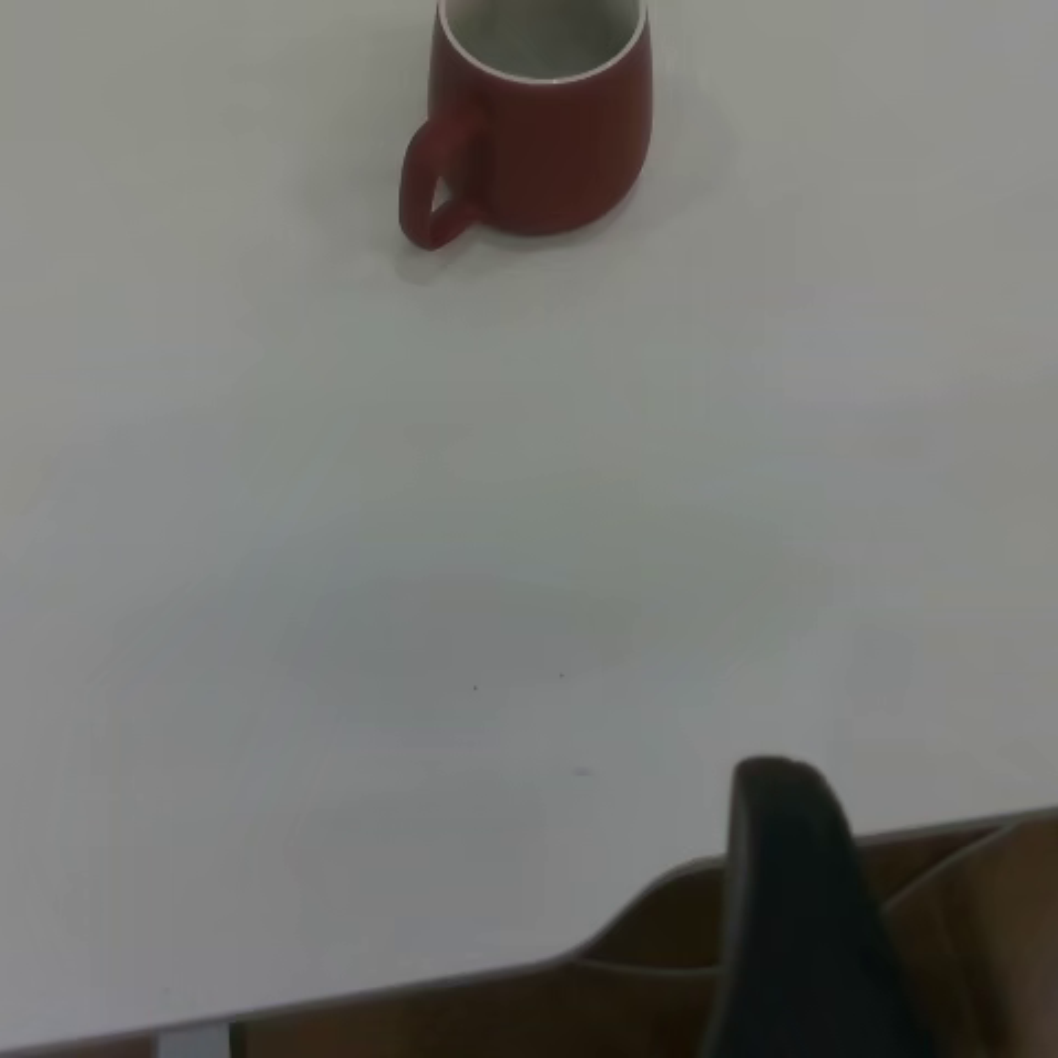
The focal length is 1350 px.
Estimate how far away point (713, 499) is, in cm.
51.1
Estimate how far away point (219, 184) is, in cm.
57.6
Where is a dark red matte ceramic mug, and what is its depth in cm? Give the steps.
Position in the image: (536, 131)
Endpoints: (424, 124), (649, 124)
Span in the image = 649 - 424 = 225 px
Real span ~ 9.2 cm
Distance from the camera = focal length * real span / span in the image = 1350 * 9.2 / 225 = 55.2 cm
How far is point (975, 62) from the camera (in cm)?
60.6
